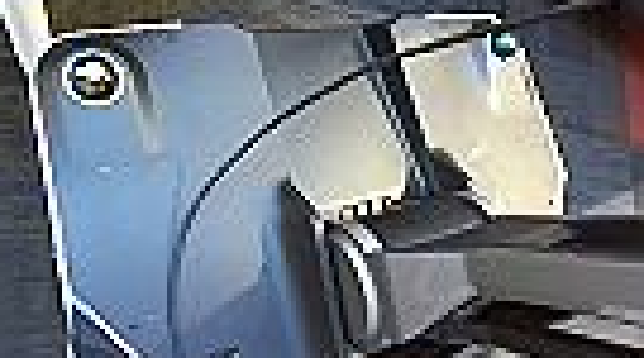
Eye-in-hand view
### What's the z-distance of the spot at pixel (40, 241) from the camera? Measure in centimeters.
58.8 cm

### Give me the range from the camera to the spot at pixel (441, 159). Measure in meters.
0.553 m

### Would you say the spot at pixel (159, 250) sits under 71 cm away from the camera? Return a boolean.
true

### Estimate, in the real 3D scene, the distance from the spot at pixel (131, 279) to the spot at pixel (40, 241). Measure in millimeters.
317 mm

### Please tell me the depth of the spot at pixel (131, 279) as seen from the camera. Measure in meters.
0.373 m

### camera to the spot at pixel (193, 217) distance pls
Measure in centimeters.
40.5 cm

